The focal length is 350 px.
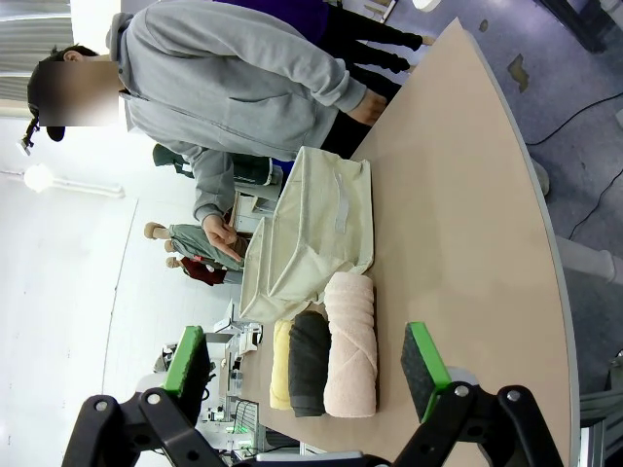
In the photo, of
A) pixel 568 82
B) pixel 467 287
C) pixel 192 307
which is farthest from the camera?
pixel 192 307

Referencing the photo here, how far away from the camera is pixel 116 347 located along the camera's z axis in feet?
13.106

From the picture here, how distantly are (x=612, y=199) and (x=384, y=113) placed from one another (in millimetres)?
823

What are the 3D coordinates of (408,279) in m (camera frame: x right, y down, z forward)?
(0.132, 0.054, 0.475)

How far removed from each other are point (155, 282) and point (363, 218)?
4572 millimetres

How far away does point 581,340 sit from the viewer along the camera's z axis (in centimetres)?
84.7

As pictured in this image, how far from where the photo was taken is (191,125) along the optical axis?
761 mm

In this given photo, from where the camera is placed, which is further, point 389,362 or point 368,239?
point 368,239

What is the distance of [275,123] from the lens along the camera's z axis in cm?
75.3

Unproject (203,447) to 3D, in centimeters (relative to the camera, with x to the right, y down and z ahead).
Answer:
(-2.6, 5.0, 7.3)

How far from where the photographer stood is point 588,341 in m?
0.821

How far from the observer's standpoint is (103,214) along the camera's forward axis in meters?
4.478

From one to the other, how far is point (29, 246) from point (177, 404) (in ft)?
17.729

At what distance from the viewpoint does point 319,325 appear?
2.224 feet

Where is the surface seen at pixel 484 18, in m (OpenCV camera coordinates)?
(0.909, -1.174, 1.453)

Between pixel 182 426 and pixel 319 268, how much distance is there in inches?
19.77

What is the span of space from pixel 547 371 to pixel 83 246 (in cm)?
521.6

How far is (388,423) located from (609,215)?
0.958 metres

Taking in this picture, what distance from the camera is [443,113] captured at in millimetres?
451

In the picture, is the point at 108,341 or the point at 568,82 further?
the point at 108,341

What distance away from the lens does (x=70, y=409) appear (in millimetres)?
3394

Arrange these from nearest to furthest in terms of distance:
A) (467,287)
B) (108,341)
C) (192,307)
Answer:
(467,287), (108,341), (192,307)

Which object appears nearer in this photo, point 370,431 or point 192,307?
point 370,431
